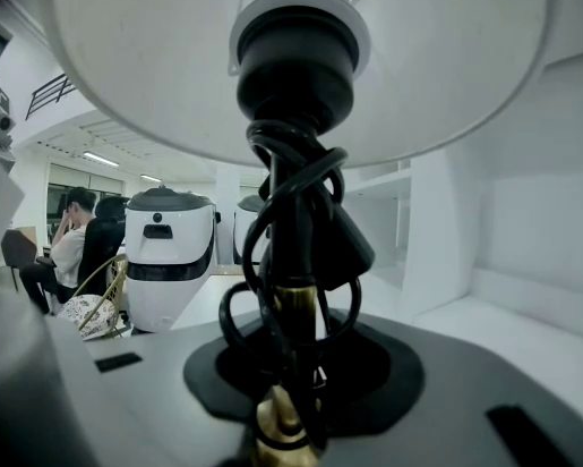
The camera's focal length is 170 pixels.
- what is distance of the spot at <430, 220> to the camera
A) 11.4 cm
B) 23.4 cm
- B) 23.4 cm
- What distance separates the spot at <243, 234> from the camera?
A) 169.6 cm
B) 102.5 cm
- B) 102.5 cm
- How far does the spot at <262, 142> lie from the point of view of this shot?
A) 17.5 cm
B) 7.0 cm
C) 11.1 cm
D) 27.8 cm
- B) 7.0 cm
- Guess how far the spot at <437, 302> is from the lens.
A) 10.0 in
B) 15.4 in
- A) 10.0 in
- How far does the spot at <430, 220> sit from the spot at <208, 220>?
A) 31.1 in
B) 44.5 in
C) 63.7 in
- B) 44.5 in
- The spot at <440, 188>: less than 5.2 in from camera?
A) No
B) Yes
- A) No
